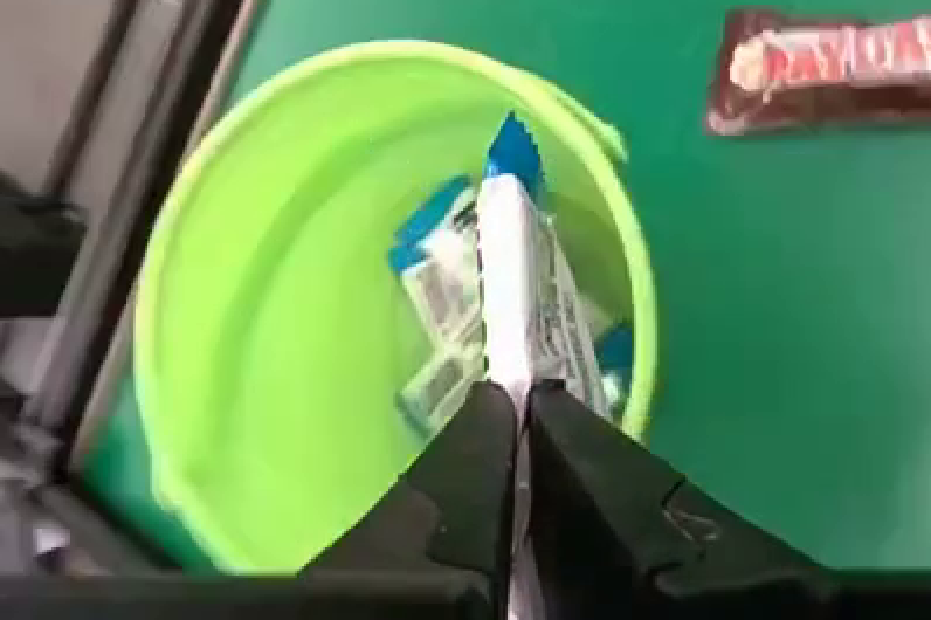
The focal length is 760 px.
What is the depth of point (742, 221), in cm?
25.2
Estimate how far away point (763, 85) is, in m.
0.241
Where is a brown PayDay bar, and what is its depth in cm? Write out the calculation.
Pixel: (929, 69)
Edge pixels: (869, 24), (869, 122)
Size in the image = 122 - 24 = 98 px
Real size ≈ 2.9 cm
Distance = focal length * real size / size in the image = 760 * 2.9 / 98 = 22.5 cm
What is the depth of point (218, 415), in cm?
23.0
